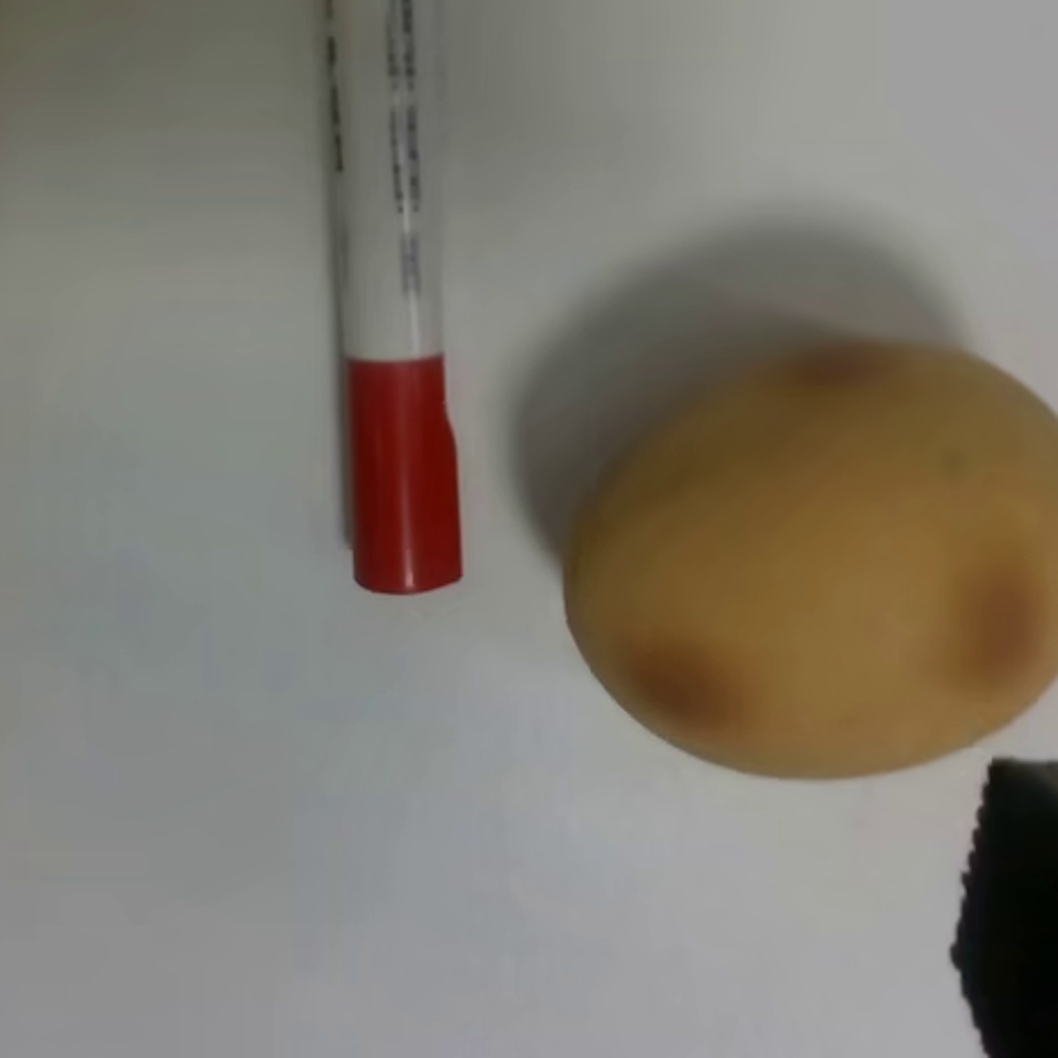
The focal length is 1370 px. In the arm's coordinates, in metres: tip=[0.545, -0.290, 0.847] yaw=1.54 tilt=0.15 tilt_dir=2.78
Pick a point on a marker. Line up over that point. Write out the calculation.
Marker: pixel (381, 19)
Going straight down, the gripper lands at: (439, 559)
Error right in the picture ≈ -0.007 m
Error up in the picture ≈ 0.081 m
Picture right, in the arm's axes = (cos(yaw), sin(yaw)) = (cos(1.54), sin(1.54)) = (0.031, 1.000)
Picture up, in the arm's axes = (-sin(yaw), cos(yaw)) = (-1.000, 0.031)
Move = error right · picture right + error up · picture up = -0.007 · (0.031, 1.000) + 0.081 · (-1.000, 0.031) = (-0.081, -0.004) m
Goal = tip + move = (0.545, -0.290) + (-0.081, -0.004) = (0.464, -0.294) m
Distance to move = √((-0.081)² + (-0.004)²) = 0.081 m
Already lined up (within 0.02 m)? 0.081 ≥ 0.02, so no
